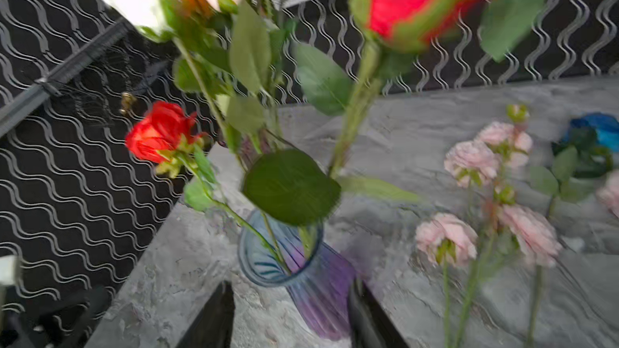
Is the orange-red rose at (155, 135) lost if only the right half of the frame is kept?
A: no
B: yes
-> B: yes
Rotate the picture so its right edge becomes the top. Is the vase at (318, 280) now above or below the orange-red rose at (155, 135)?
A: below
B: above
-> B: above
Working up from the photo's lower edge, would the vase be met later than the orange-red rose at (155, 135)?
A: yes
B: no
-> B: no
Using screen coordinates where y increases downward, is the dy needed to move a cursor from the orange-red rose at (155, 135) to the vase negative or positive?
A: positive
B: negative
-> A: positive
